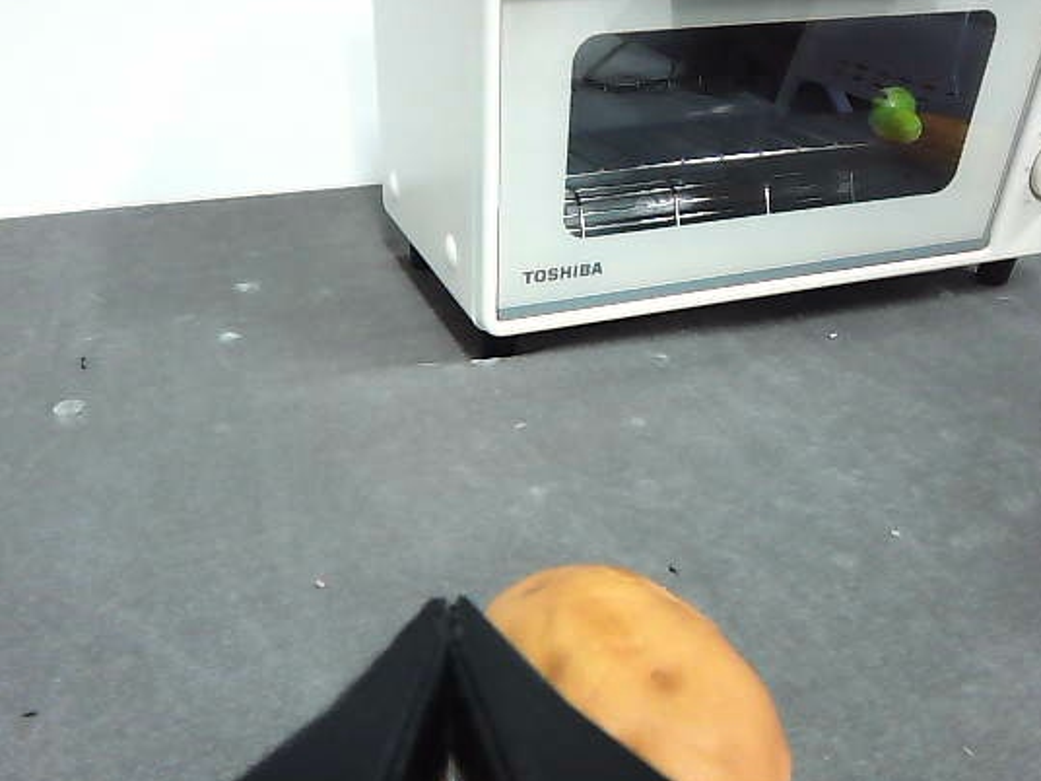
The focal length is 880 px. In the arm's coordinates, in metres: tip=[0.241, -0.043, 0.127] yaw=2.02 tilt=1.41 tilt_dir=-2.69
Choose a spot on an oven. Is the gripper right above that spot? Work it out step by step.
Oven: at (750, 185)
Going straight down, the gripper lands: below the picture
Offset right in the picture ≈ 0.149 m
Offset up in the picture ≈ 0.355 m
Picture right, in the arm's axes = (cos(yaw), sin(yaw)) = (cos(2.02), sin(2.02)) = (-0.434, 0.901)
Picture up, in the arm's axes = (-sin(yaw), cos(yaw)) = (-0.901, -0.434)
Move = offset right × picture right + offset up × picture up = 0.149 × (-0.434, 0.901) + 0.355 × (-0.901, -0.434) = (-0.385, -0.020) m
Target = tip + move = (0.241, -0.043) + (-0.385, -0.020) = (-0.144, -0.063) m
Length of the move = √((-0.385)² + (-0.020)²) = 0.386 m
Lined up (within 0.02 m)? 0.386 ≥ 0.02, so no
